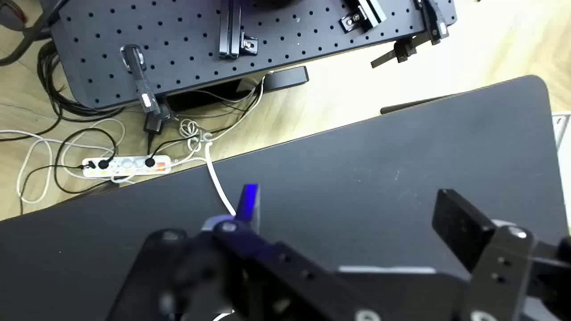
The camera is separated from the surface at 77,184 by 128.3 centimeters.
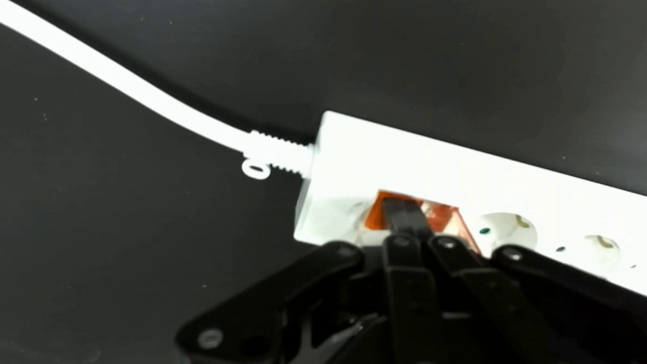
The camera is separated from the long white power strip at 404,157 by 17.8 centimeters.
